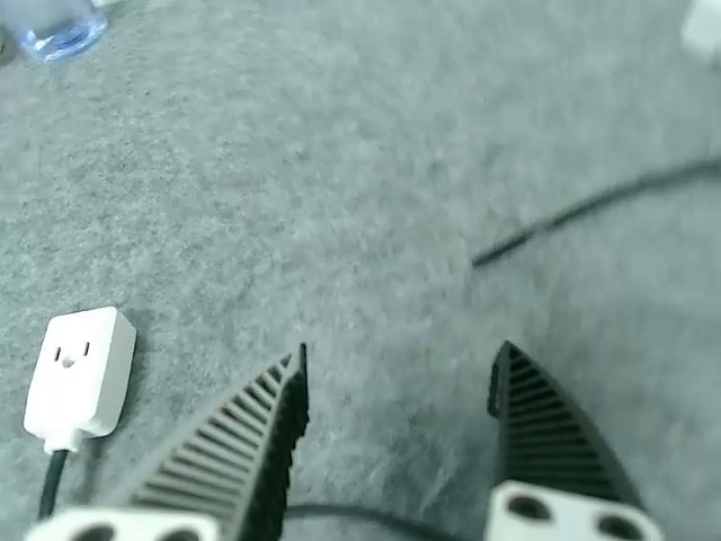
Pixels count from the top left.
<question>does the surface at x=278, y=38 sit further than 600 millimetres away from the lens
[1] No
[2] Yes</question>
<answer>[1] No</answer>
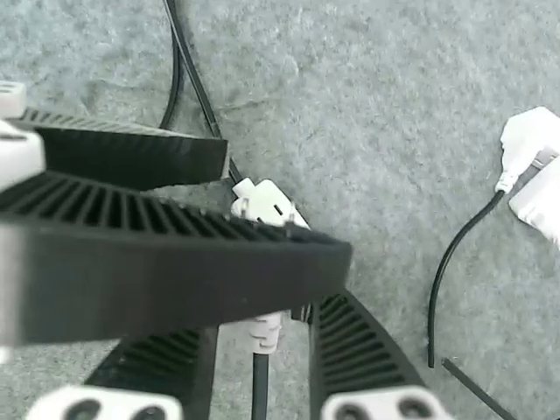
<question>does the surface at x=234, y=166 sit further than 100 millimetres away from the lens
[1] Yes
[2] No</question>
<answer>[1] Yes</answer>
